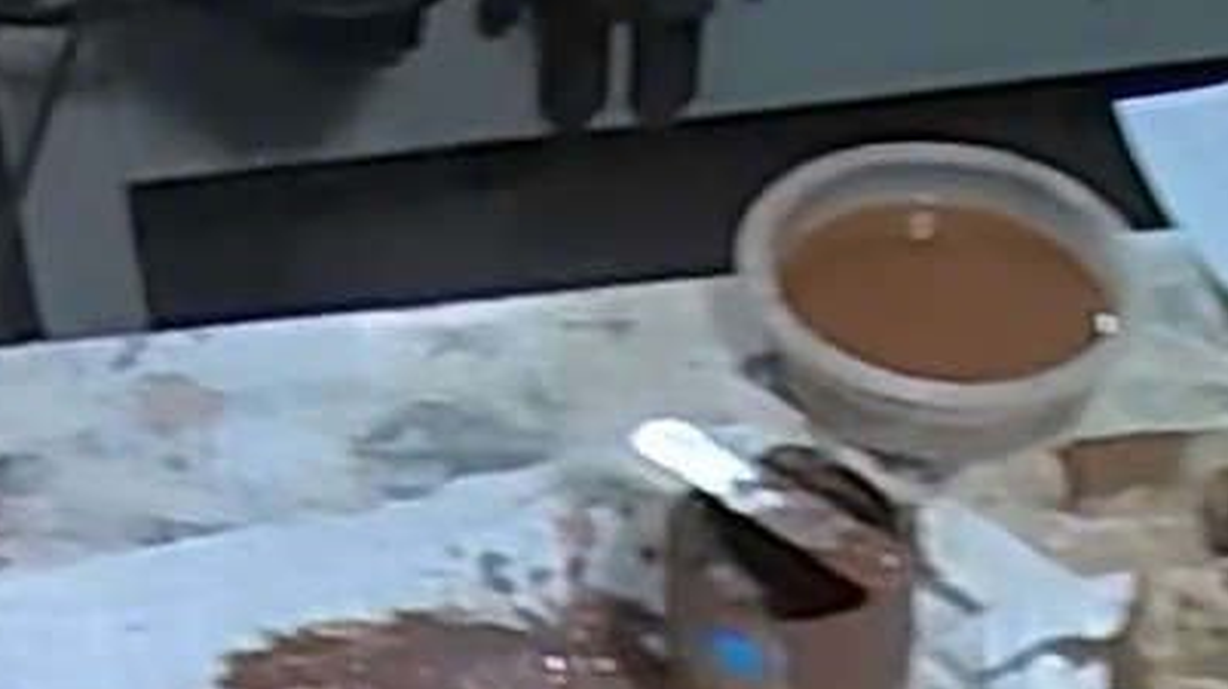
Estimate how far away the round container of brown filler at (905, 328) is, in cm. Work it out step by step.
Edge pixels: (734, 289), (1128, 289)
Physical span ~ 12.8 cm
Span in pixels = 1128 - 734 = 394 px
Focal length ~ 2400 px
Depth = focal length * physical span / span in pixels = 2400 * 12.8 / 394 = 78.0 cm
